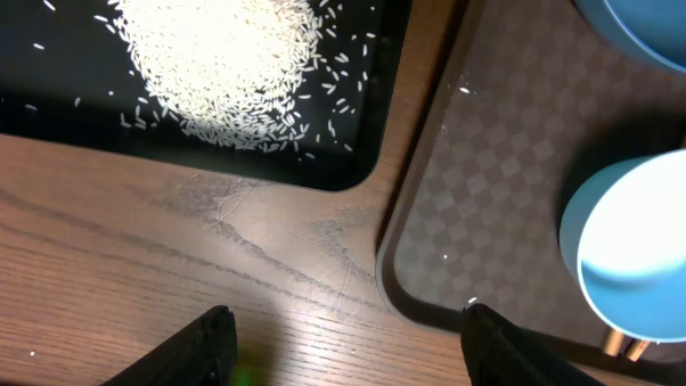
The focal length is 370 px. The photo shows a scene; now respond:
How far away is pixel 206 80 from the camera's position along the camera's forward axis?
0.224 m

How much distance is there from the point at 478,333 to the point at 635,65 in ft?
0.831

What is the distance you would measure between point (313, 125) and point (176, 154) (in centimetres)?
8.7

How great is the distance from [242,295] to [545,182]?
22.6 cm

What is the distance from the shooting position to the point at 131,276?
0.835 feet

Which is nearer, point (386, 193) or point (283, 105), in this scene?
point (283, 105)

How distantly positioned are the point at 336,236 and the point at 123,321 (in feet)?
0.539

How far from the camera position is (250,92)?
227 millimetres

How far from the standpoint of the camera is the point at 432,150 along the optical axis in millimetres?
243

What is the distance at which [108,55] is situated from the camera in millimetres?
218

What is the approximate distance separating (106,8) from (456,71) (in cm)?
21.0

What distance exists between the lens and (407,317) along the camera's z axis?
259 millimetres

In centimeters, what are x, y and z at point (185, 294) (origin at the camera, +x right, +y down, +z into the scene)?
(-11.1, 7.1, 26.0)

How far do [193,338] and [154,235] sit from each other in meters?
0.196

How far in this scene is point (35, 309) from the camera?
256mm

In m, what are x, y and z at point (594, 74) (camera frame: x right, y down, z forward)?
(0.164, -0.077, 0.239)

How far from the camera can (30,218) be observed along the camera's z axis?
0.241 meters

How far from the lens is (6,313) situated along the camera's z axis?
0.839 ft

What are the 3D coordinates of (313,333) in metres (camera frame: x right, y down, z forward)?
(-0.021, 0.104, 0.274)

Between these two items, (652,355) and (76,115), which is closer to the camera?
(76,115)

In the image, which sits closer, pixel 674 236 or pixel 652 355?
pixel 674 236

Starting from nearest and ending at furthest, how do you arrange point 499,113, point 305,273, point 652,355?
1. point 499,113
2. point 305,273
3. point 652,355

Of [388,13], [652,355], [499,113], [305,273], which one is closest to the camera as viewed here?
[388,13]
